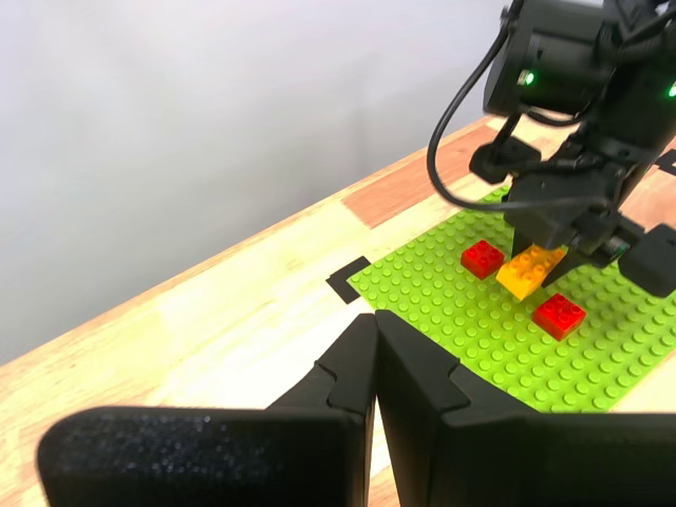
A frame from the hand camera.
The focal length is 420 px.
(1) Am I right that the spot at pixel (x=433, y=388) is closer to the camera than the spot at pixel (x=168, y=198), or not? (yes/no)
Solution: Yes.
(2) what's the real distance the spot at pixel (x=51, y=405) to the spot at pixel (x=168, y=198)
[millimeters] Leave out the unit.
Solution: 672
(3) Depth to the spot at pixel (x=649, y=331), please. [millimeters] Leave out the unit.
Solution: 381
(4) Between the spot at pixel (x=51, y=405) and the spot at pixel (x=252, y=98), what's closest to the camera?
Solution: spot at pixel (x=51, y=405)
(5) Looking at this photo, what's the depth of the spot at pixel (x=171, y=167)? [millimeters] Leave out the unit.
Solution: 973
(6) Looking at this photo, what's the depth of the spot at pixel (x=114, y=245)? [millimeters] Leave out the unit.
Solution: 999
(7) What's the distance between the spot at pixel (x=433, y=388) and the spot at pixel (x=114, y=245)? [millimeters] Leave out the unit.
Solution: 1084
